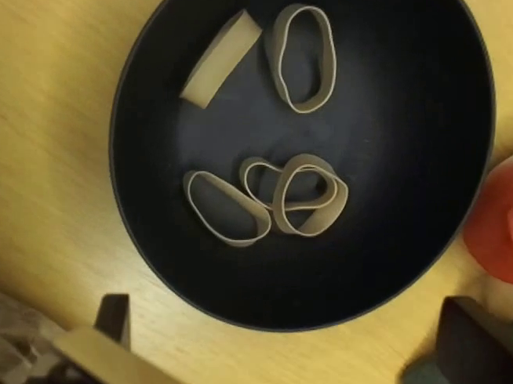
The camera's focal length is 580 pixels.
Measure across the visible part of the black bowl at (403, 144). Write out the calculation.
Real size ~ 17.7 cm
Edge pixels: (109, 140), (492, 140)
Size in the image = 492 - 109 = 383 px
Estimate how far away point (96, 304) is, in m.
0.326
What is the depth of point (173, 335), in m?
0.340
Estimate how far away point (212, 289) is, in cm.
28.4
